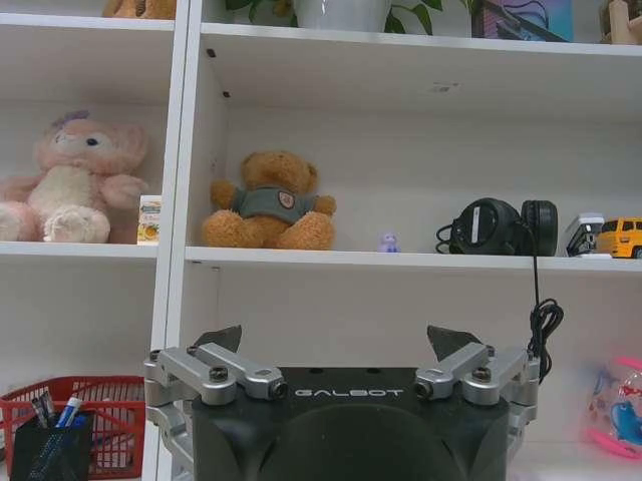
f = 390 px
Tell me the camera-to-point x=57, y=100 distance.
0.807 meters
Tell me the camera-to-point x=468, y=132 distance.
0.845 meters
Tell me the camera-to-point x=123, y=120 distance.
0.815 meters
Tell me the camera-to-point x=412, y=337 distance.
0.791 meters
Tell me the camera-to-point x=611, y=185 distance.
0.843 meters
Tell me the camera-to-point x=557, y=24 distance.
0.692 meters
